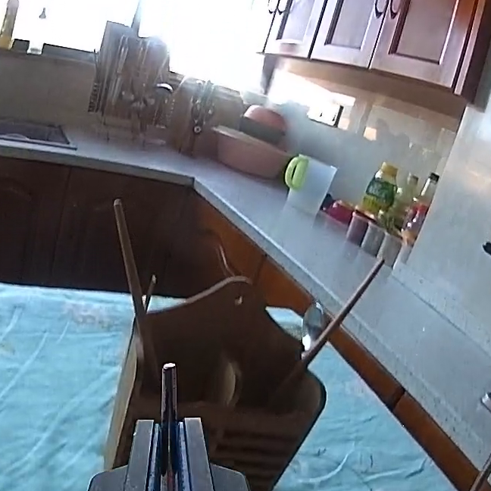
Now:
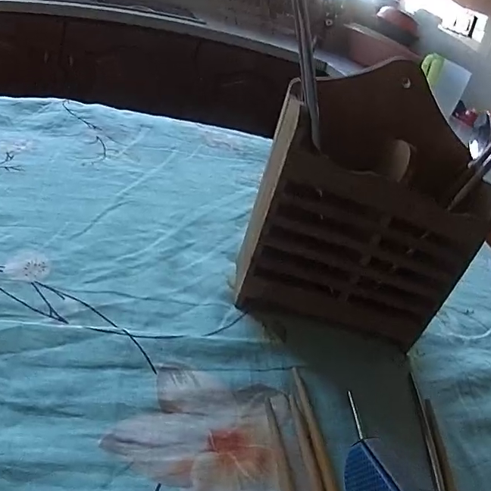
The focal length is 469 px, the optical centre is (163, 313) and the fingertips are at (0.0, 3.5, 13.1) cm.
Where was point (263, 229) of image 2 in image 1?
[118, 449]
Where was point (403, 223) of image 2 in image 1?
[235, 432]
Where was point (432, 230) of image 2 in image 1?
[261, 432]
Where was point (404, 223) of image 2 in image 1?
[236, 432]
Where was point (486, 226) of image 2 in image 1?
[314, 416]
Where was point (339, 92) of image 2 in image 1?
[175, 321]
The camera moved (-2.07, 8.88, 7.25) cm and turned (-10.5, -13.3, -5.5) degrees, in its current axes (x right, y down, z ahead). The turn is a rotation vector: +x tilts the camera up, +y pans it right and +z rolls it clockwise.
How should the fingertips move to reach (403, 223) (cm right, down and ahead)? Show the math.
In image 1: (235, 432)
Lens distortion: too large to triangulate
Depth: about 25.1 cm
Right of the camera: about 14.4 cm
Down from the camera: about -5.4 cm
From the fingertips = (right, down, depth) - fingertips = (14.4, -5.4, 25.1) - (0.0, 3.5, 13.1) = (14.4, -8.9, 12.0) cm
Is that point where the fingertips would close? no
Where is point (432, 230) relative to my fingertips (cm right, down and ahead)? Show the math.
In image 1: (261, 432)
Lens distortion: too large to triangulate
Depth: about 24.9 cm
Right of the camera: about 16.4 cm
Down from the camera: about -5.1 cm
From the fingertips = (right, down, depth) - fingertips = (16.4, -5.1, 24.9) - (0.0, 3.5, 13.1) = (16.4, -8.6, 11.8) cm
Is that point where the fingertips would close? no
